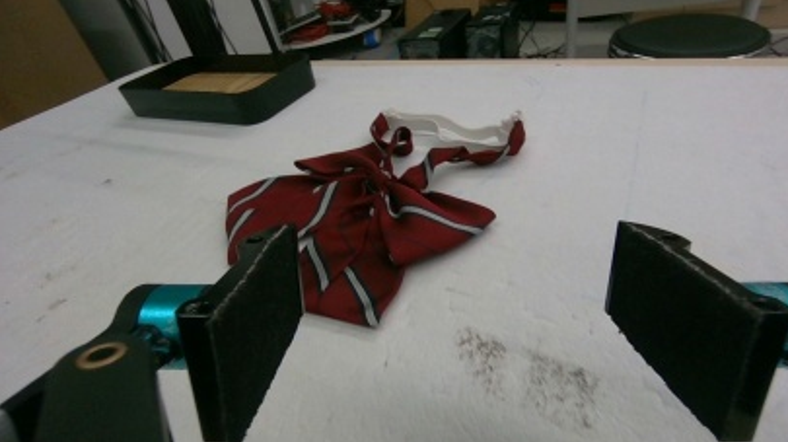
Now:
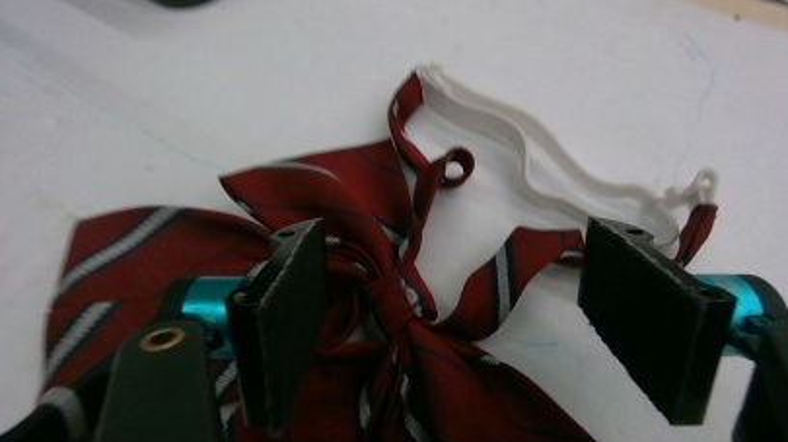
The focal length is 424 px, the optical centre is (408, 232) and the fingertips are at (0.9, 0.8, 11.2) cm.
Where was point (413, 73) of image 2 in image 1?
[380, 113]
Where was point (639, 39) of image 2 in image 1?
[503, 82]
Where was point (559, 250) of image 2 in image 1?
[449, 150]
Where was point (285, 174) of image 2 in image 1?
[324, 157]
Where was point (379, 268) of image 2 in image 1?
[369, 173]
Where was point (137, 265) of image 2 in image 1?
[260, 203]
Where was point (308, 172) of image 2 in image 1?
[336, 154]
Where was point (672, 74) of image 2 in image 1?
[521, 92]
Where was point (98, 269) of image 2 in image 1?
[242, 203]
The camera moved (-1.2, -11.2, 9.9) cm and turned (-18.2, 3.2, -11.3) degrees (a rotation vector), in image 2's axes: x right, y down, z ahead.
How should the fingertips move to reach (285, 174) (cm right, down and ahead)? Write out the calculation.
Same point in image 1: (324, 157)
Lens distortion: small
Without the rotation = (324, 157) rotated by (18.2, -3.2, 11.3) degrees = (320, -18)
Parallax in y = -18 - 174 = -192 px
Pixels from centre = -18 - 232 = -250 px
Depth = (focal length * move down - pixels from centre * move ahead) / parallax = (424 * (-11.2) - (-250) * 9.9) / (-192) = (-4748.8 - (-2475)) / (-192) = -2273.8 / (-192) = 11.8 cm
Right of the camera = (x - centre x) * depth / focal length = (285 - 408) * 11.8 / 424 = -3.4 cm
Down from the camera = (y - centre y) * depth / focal length = (174 - 232) * 11.8 / 424 = -1.6 cm
From the fingertips = (right, down, depth) - fingertips = (-3.4, -1.6, 11.8) - (0.9, 0.8, 11.2) = (-4.3, -2.4, 0.6) cm
Between the fingers? no
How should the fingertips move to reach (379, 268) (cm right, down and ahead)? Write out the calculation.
Same point in image 1: (369, 173)
Lens distortion: small
Without the rotation = (369, 173) rotated by (18.2, -3.2, 11.3) degrees = (368, 14)
Parallax in y = 14 - 268 = -254 px
Pixels from centre = 14 - 232 = -218 px
Depth = (focal length * move down - pixels from centre * move ahead) / parallax = (424 * (-11.2) - (-218) * 9.9) / (-254) = (-4748.8 - (-2158.2)) / (-254) = -2590.6 / (-254) = 10.2 cm
Right of the camera = (x - centre x) * depth / focal length = (379 - 408) * 10.2 / 424 = -0.7 cm
Down from the camera = (y - centre y) * depth / focal length = (268 - 232) * 10.2 / 424 = 0.9 cm
From the fingertips = (right, down, depth) - fingertips = (-0.7, 0.9, 10.2) - (0.9, 0.8, 11.2) = (-1.6, 0.1, -1.0) cm
Between the fingers? yes
